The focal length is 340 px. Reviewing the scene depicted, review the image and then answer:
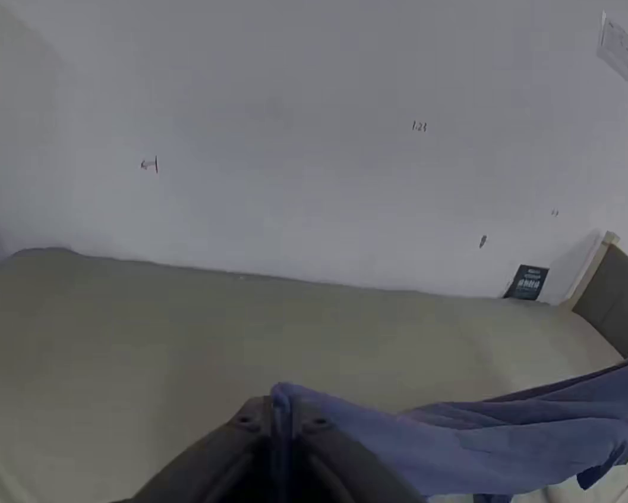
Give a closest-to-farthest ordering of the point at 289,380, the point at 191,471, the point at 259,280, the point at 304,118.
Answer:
the point at 191,471
the point at 289,380
the point at 304,118
the point at 259,280

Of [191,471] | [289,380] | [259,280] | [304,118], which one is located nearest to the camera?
[191,471]

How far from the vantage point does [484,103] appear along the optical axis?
2.497ft

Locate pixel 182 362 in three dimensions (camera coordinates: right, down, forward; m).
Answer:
(-0.249, 0.213, 0.587)

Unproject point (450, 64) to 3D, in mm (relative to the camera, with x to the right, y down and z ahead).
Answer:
(338, -453, 704)

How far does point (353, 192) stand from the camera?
0.85 metres

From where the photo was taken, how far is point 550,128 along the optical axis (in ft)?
2.65

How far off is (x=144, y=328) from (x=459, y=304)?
895mm

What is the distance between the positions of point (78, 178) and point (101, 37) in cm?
36.8

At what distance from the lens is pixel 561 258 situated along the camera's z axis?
1.08 m

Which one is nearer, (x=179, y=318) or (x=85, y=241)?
(x=179, y=318)

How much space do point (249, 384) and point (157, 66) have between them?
0.70 metres

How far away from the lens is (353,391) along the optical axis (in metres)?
0.62

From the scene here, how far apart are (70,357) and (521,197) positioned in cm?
123.8

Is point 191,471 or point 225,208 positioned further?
point 225,208

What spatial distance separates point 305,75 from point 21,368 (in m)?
0.85

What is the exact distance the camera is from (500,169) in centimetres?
86.3

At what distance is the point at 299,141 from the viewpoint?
0.77 meters

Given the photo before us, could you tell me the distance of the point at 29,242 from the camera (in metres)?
0.79

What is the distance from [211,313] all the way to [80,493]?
0.47 metres

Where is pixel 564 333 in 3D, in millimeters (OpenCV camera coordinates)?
(887, 275, 958)

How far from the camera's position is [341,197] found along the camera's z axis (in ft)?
2.81
